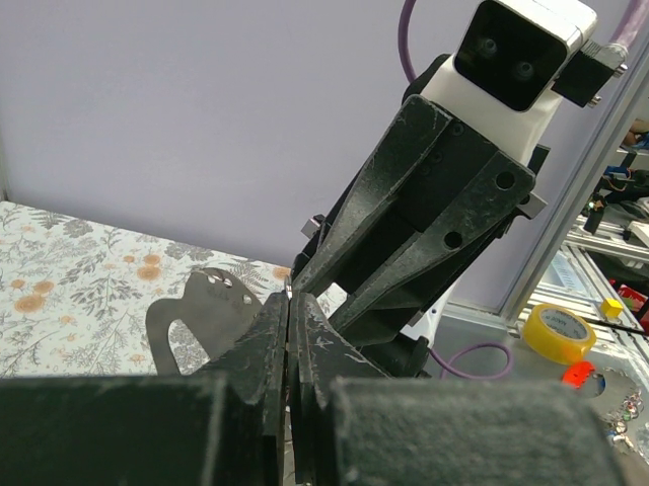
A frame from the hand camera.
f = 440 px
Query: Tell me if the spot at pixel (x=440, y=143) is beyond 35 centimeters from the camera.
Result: no
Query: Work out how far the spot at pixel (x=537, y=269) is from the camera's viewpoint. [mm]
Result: 766 millimeters
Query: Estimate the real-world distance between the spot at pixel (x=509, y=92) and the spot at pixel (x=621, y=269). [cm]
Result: 127.6 centimeters
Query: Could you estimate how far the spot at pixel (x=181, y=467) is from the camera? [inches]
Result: 1.1 inches
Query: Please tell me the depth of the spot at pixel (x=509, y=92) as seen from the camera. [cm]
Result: 19.6 centimeters
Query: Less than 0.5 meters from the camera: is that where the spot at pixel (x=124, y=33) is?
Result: no
